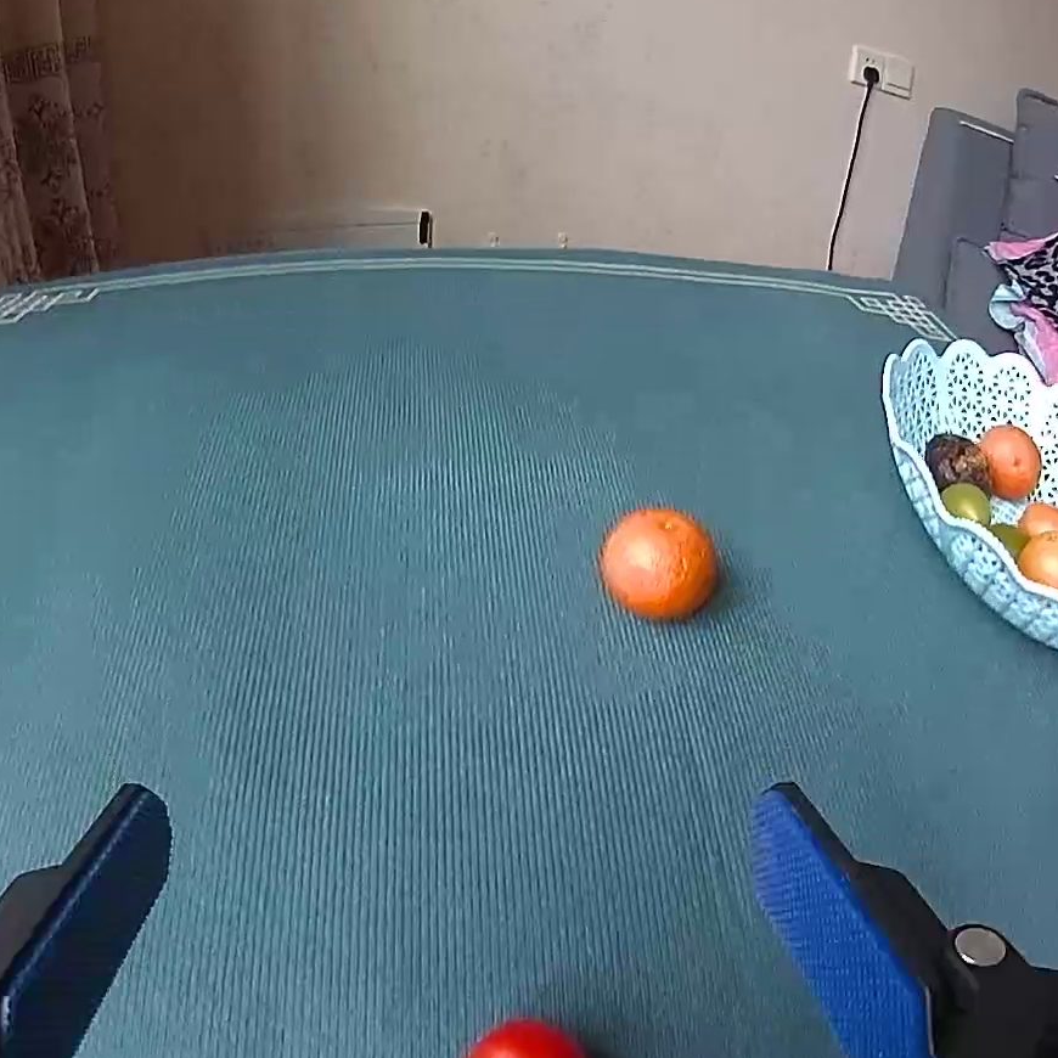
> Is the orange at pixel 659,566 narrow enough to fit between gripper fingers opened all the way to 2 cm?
no
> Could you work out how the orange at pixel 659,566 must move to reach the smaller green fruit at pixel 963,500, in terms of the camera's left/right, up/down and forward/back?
right 16.0 cm, then up 3.2 cm, then forward 3.6 cm
